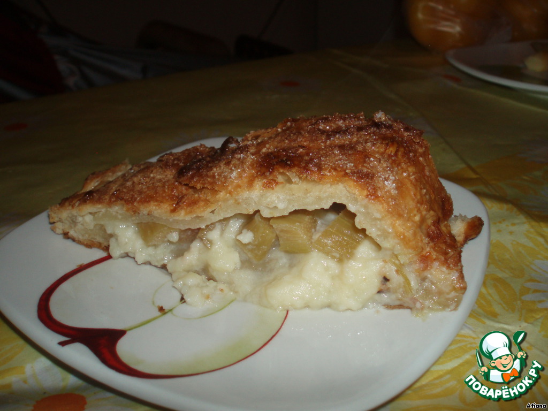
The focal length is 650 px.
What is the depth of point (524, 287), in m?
0.204
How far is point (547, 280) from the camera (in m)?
0.206
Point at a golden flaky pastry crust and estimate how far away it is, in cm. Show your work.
Pixel: (290, 184)
Opposite edges: (53, 207), (480, 220)
Span in the image = √((480 - 53)² + (220 - 207)²) = 427 px
Actual span ≈ 13.3 cm
Distance from the camera = focal length · actual span / span in the image = 650 · 13.3 / 427 = 20.2 cm
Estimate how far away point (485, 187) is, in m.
0.269
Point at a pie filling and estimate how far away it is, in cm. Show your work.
Pixel: (272, 260)
Opposite edges: (109, 243), (416, 278)
Span in the image = √((416 - 109)² + (278 - 243)²) = 309 px
Actual span ≈ 9.8 cm
Distance from the camera = focal length · actual span / span in the image = 650 · 9.8 / 309 = 20.6 cm
